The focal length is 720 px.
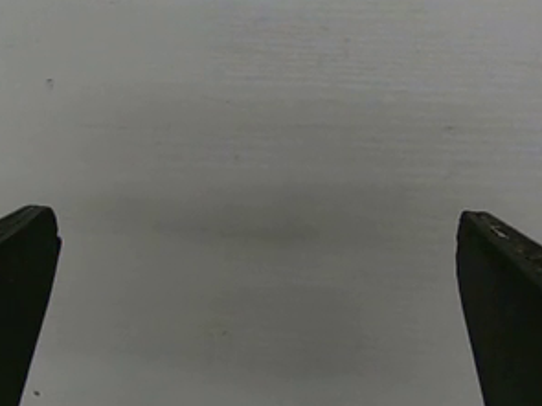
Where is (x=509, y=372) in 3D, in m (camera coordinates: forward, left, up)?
(0.118, -0.038, -0.027)

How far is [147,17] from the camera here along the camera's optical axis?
26.1cm

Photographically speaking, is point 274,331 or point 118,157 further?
point 274,331

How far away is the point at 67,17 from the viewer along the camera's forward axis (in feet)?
0.864

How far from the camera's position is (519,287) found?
112mm

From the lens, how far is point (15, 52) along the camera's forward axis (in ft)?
0.885

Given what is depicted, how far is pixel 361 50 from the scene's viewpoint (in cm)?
25.9

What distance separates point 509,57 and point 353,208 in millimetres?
81

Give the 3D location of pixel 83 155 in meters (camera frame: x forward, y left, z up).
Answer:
(0.283, 0.073, 0.019)

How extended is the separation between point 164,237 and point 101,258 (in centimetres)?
2.8

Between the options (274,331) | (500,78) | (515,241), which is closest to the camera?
(515,241)

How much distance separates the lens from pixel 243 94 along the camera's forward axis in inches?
10.58

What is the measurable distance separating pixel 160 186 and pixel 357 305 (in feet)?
0.305

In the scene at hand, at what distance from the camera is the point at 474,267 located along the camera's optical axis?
0.453 feet

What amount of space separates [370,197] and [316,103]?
0.139ft

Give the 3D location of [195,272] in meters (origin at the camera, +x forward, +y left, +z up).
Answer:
(0.297, 0.030, -0.028)

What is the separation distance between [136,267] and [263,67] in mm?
99

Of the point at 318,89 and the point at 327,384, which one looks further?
the point at 327,384

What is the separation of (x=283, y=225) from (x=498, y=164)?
0.086m

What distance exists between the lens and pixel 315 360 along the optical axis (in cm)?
30.8

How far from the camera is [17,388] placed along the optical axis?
13.4 cm

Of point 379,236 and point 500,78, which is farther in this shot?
point 379,236

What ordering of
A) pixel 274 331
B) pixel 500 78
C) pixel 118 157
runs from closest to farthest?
pixel 500 78 < pixel 118 157 < pixel 274 331
